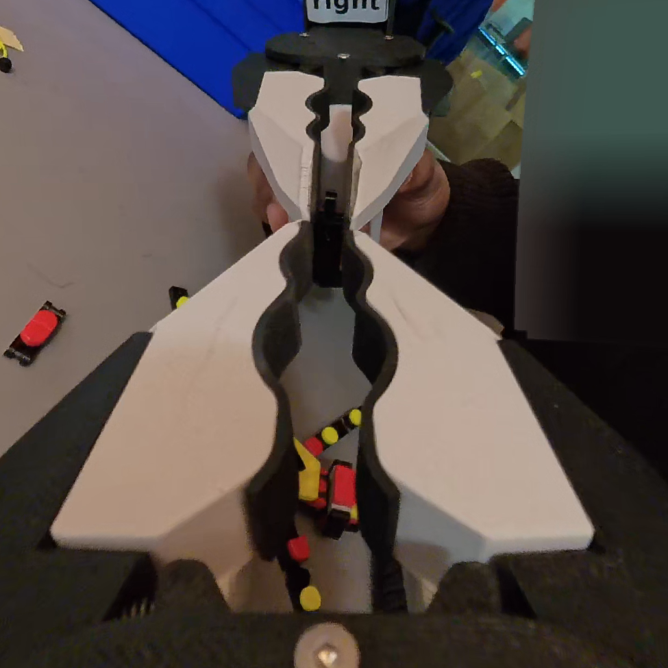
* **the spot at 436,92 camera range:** 20.4 centimetres
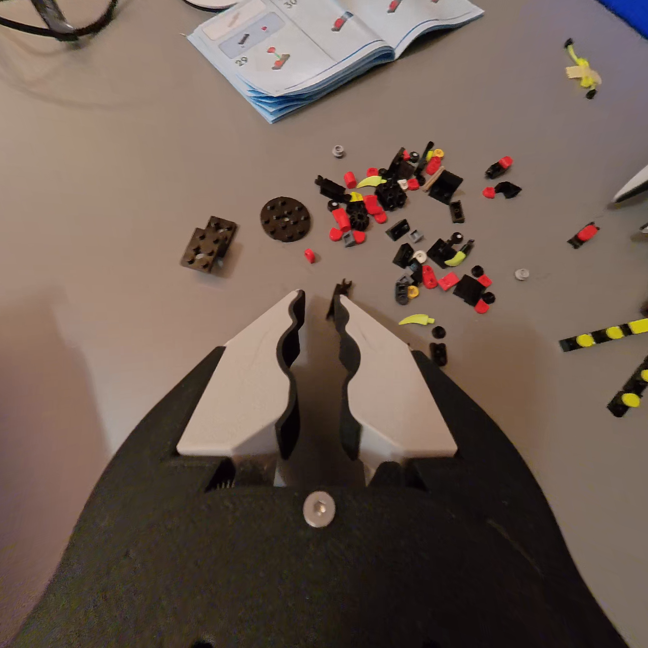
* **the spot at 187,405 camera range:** 7.5 centimetres
